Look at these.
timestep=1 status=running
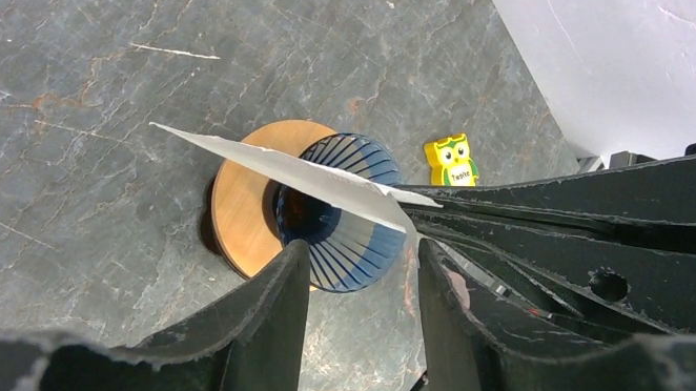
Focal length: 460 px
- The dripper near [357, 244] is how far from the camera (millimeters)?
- 308 mm.
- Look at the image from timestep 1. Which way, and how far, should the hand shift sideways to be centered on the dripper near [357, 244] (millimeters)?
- Left 5 mm.
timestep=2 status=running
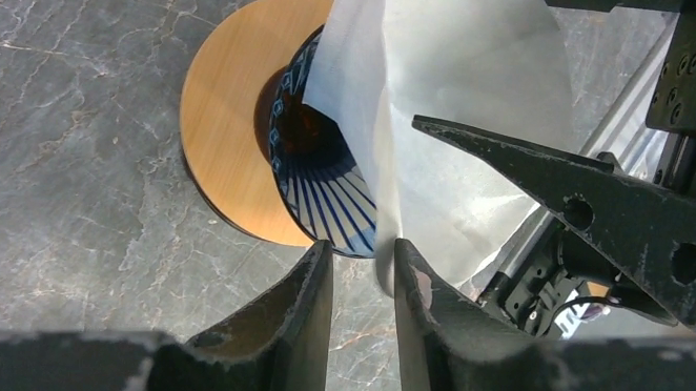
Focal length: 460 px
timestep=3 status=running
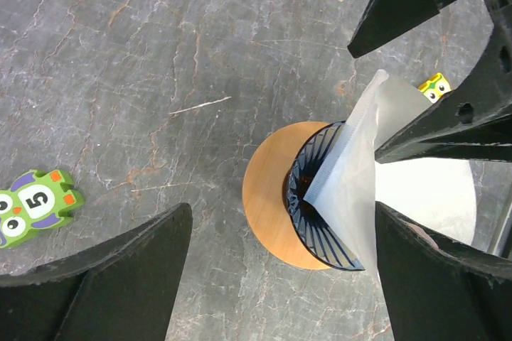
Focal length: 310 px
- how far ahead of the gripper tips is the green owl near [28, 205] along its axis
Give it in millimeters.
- 69 mm.
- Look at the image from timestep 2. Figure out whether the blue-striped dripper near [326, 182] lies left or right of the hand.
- Left.
